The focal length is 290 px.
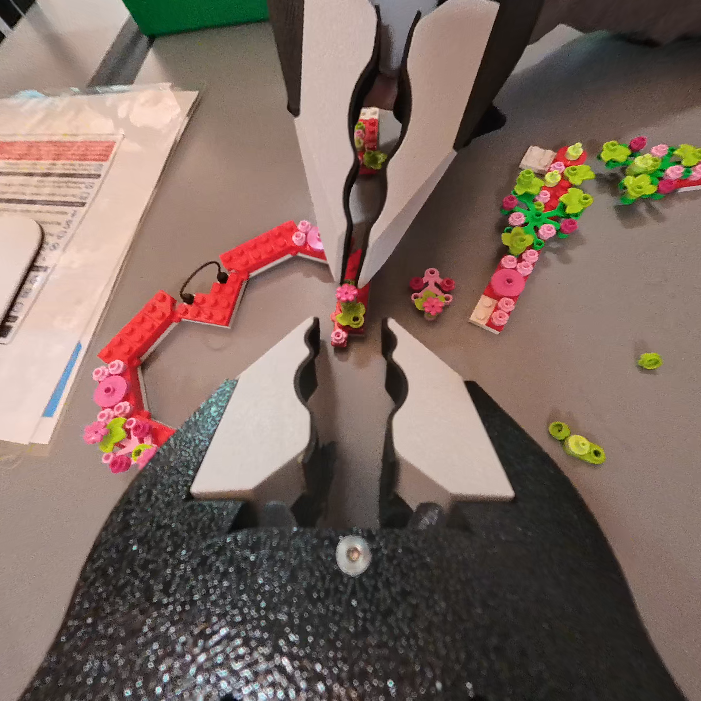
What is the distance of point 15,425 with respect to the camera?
0.160 metres

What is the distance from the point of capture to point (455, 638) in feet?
0.135

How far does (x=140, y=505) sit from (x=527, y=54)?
35.0 cm

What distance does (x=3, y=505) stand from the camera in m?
0.146

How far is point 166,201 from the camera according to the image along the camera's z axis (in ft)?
0.682

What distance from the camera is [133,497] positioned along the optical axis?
62 mm

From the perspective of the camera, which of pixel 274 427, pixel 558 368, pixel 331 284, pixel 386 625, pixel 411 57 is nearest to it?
pixel 386 625

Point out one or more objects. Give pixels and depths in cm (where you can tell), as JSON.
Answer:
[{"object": "long flowered strip", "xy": [531, 227], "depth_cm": 15.8}, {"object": "green box", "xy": [197, 15], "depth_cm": 27.2}, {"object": "black cord", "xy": [188, 299]}]

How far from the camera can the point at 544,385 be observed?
0.140 m

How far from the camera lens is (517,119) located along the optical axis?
0.656 feet

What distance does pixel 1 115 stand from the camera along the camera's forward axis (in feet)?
0.872

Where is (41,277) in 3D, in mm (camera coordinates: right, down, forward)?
(-204, -48, 195)

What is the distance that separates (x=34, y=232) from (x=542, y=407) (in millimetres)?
336

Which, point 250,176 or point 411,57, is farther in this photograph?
point 250,176

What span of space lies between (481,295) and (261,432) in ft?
0.443

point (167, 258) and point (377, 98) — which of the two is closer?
point (377, 98)

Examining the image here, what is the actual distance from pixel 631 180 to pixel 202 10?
37.6 centimetres

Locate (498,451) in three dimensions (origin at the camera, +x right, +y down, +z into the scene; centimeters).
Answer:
(3.6, 2.5, 7.2)
